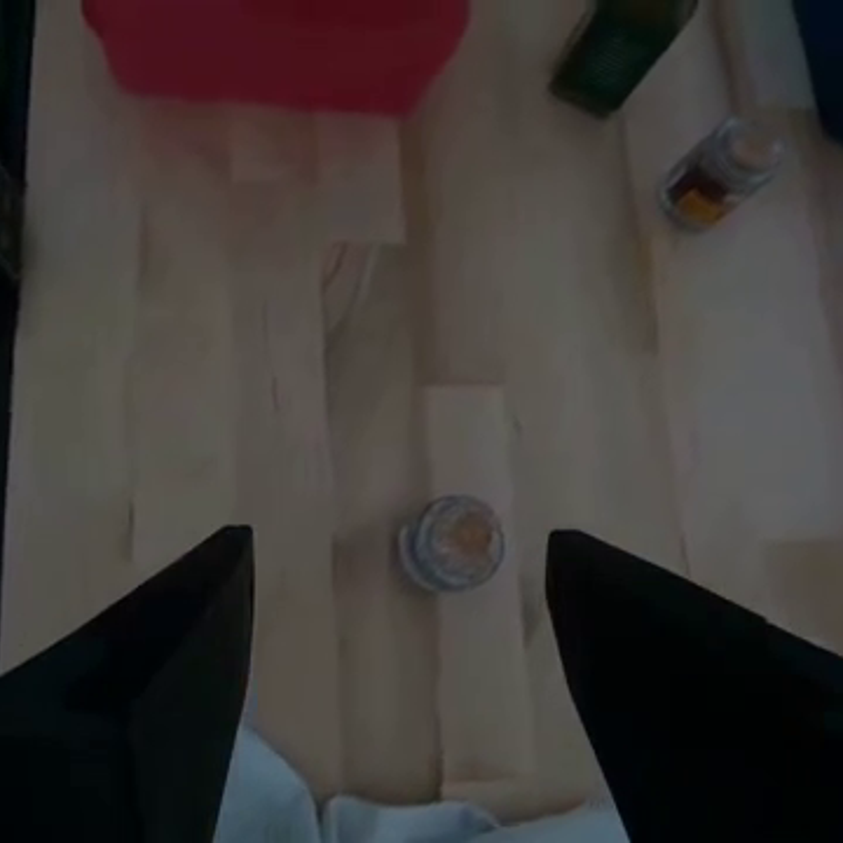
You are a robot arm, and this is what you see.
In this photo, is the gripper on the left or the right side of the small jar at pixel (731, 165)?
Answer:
left
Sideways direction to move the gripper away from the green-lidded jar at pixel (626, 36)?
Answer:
left
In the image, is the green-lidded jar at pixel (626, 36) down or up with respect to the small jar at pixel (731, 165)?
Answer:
up
